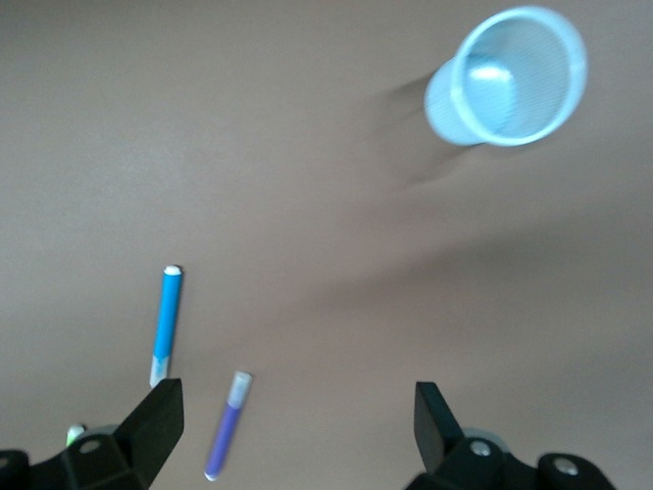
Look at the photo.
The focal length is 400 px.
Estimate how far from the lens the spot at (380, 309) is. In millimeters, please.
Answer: 407
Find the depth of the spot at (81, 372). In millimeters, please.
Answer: 425
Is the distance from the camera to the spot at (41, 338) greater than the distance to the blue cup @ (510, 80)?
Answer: yep
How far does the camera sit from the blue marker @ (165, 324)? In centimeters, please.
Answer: 40.2
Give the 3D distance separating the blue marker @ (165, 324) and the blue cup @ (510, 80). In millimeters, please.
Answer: 407
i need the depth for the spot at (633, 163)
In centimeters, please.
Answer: 37.6
